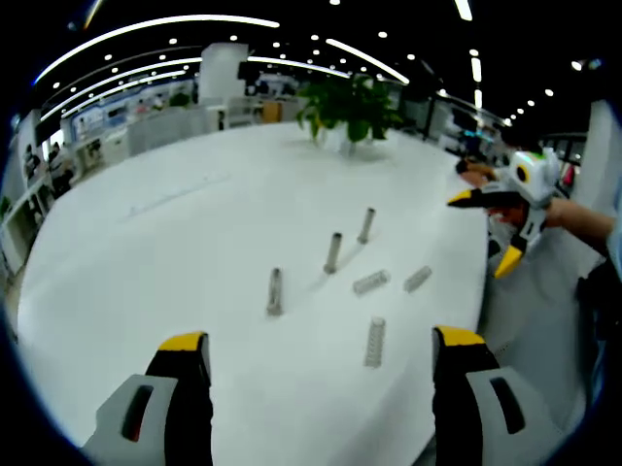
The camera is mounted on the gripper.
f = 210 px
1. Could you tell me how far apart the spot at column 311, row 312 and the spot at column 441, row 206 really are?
45.5 centimeters
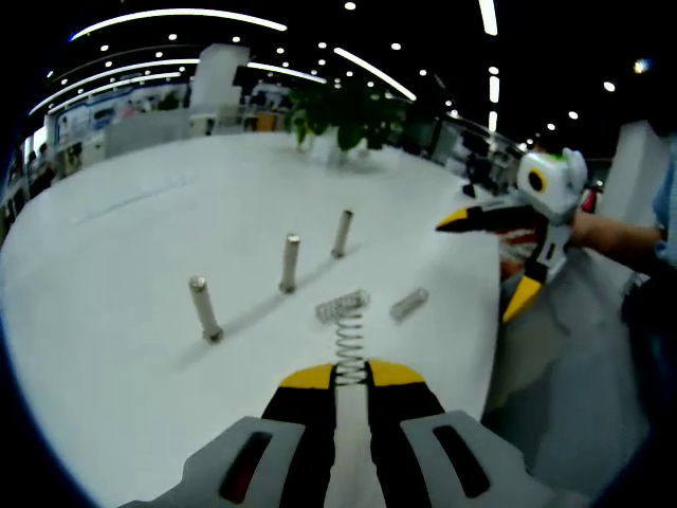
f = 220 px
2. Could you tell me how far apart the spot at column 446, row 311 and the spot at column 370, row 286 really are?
9.5 centimeters
